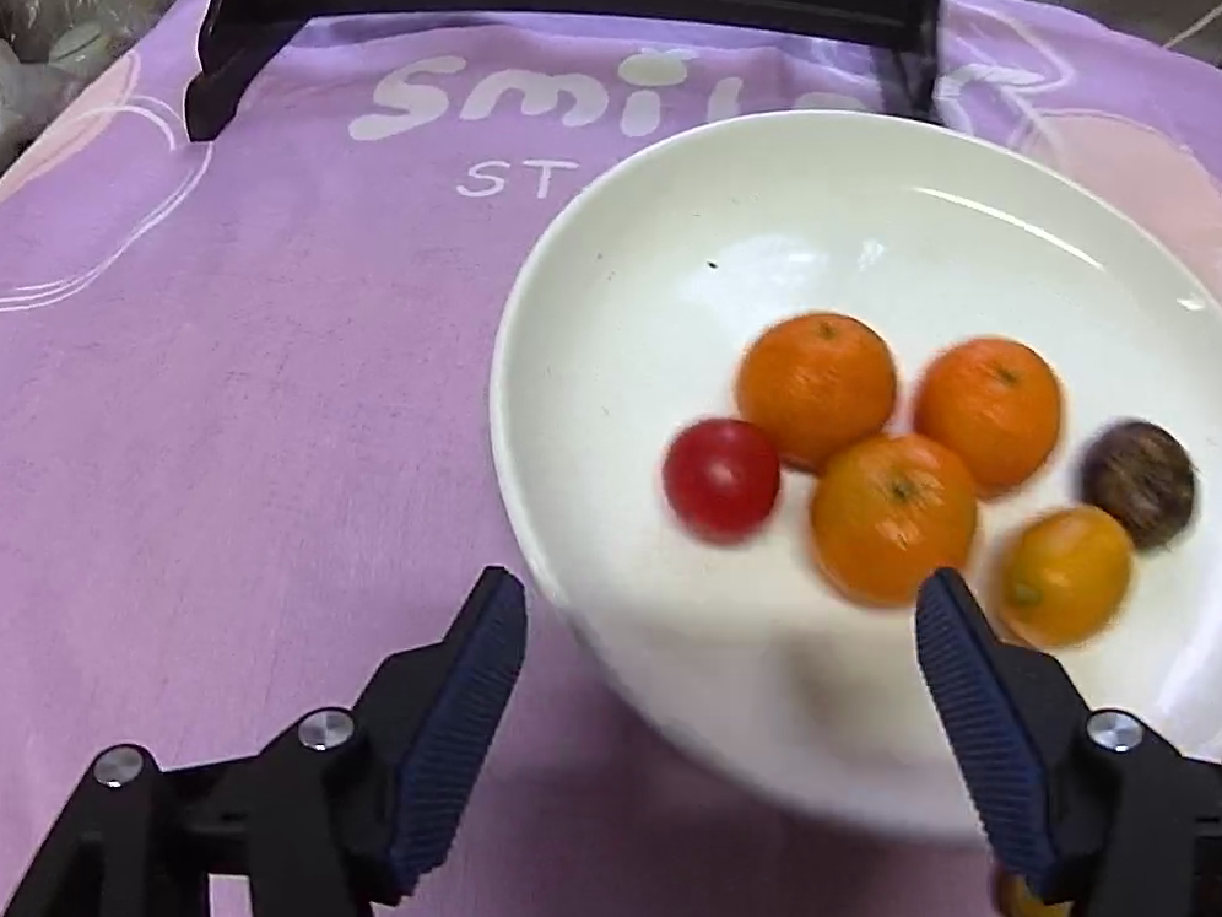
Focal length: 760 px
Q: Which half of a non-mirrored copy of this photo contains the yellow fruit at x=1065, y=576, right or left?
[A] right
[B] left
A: A
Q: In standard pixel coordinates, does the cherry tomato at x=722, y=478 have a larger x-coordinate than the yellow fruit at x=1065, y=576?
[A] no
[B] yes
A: A
